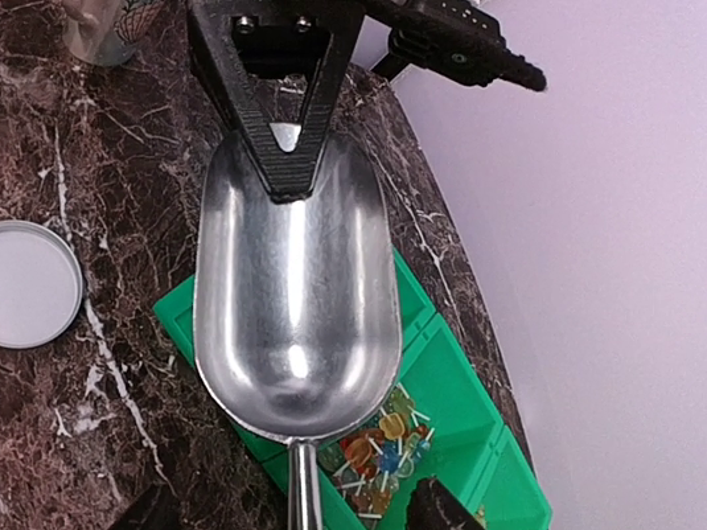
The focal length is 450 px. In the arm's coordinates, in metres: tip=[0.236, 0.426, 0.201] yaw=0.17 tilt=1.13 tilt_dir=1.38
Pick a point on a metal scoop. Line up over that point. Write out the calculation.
Metal scoop: pixel (297, 332)
Where the gripper would land: (101, 504)
Error right in the image ≈ 0.018 m
Error up in the image ≈ 0.058 m
Image right, in the arm's axes = (cos(yaw), sin(yaw)) = (cos(0.17), sin(0.17)) = (0.986, 0.169)
Image up, in the arm's axes = (-sin(yaw), cos(yaw)) = (-0.169, 0.986)
Move = error right · image right + error up · image up = 0.018 · (0.986, 0.169) + 0.058 · (-0.169, 0.986) = (0.008, 0.060) m
Target = tip + move = (0.236, 0.426) + (0.008, 0.060) = (0.244, 0.486) m
Distance to move = √(0.008² + 0.060²) = 0.061 m
Lined up before moving (within 0.02 m)? 0.061 ≥ 0.02, so no
